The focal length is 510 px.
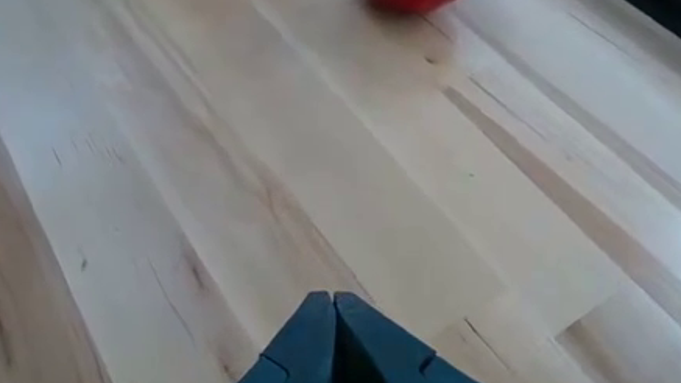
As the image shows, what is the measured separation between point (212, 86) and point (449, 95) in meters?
0.108

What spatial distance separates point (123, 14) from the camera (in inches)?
9.65

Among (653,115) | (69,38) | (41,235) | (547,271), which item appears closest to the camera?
(41,235)

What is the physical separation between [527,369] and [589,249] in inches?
2.32

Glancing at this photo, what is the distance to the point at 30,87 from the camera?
21.1 cm

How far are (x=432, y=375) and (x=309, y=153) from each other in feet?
0.497

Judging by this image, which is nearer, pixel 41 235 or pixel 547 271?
pixel 41 235

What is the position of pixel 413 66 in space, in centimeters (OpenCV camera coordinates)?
(3.4, -5.9, 25.1)

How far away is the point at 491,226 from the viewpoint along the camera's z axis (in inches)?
8.02

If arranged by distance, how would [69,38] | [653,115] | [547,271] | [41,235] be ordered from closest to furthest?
[41,235] → [547,271] → [69,38] → [653,115]

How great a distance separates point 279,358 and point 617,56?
267 millimetres

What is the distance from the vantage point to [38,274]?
164mm

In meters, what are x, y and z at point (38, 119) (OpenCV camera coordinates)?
(-0.127, -0.031, 0.202)

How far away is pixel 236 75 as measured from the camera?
232mm

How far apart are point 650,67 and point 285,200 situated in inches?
7.93

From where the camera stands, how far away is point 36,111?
0.670 ft

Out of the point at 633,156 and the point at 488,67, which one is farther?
the point at 488,67

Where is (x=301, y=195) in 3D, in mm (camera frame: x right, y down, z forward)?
(-16, 2, 199)

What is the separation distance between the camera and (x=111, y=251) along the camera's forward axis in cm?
17.4

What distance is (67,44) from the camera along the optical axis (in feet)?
0.752

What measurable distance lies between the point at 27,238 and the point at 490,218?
0.175 metres

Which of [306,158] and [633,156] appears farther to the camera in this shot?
[633,156]

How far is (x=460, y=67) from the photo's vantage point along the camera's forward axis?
0.255m
